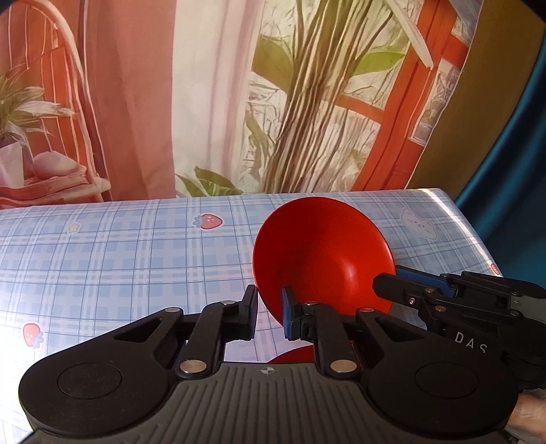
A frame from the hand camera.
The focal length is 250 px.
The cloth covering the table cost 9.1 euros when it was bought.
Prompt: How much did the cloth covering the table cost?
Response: The cloth cost 9.1 euros.

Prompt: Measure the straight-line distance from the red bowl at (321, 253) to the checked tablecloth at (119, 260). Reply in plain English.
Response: The red bowl at (321, 253) and the checked tablecloth at (119, 260) are 18.2 cm apart.

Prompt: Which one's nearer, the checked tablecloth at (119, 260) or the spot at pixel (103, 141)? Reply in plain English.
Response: Between the checked tablecloth at (119, 260) and the spot at pixel (103, 141), the one more in the foreground is the checked tablecloth at (119, 260).

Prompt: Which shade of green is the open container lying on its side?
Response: It's red, not green

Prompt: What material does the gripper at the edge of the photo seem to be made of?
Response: Black plastic

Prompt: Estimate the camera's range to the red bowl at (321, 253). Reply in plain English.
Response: The red bowl at (321, 253) appears at a camera distance of 22.0 cm.

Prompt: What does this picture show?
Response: A black gripper reaches over a table with a finely checked cloth, where a red cup-like container lies on its side in front of a leafy patterned backdrop.

